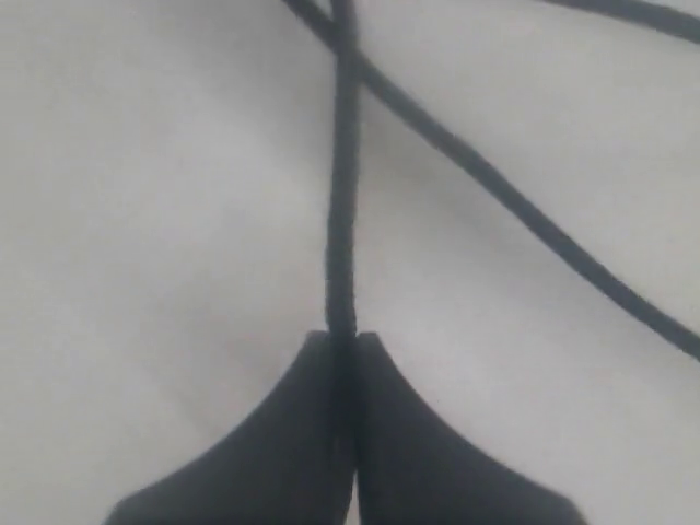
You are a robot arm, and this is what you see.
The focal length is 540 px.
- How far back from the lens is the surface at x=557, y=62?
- 17.8 centimetres.
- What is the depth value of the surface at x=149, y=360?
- 19.3 centimetres.
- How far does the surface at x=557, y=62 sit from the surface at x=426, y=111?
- 4.5 centimetres.
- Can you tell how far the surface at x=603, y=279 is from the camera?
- 18.8 centimetres.
